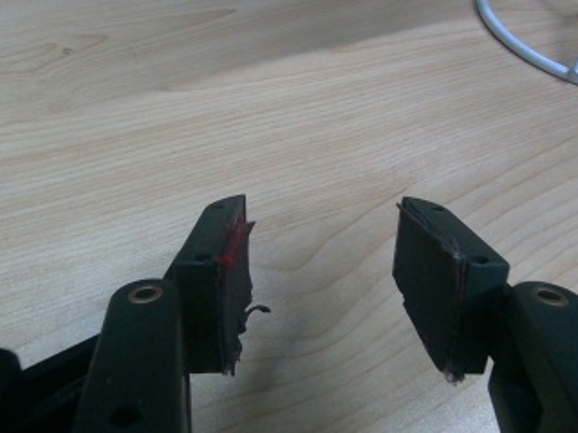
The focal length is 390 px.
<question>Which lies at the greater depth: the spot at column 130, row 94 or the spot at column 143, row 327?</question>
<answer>the spot at column 130, row 94</answer>
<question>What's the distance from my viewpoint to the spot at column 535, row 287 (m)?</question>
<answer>around 0.071 m</answer>
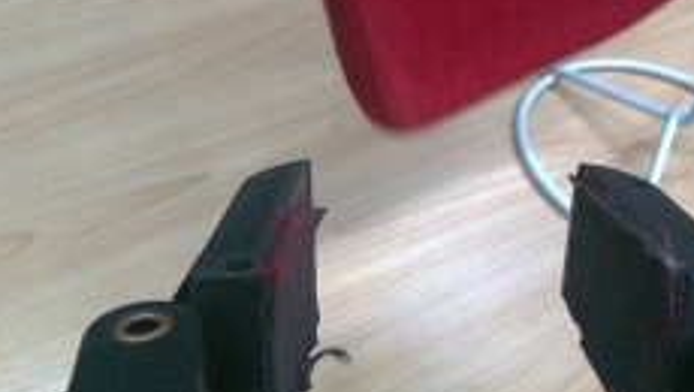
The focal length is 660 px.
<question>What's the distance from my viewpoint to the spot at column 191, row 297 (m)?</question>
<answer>around 0.077 m</answer>
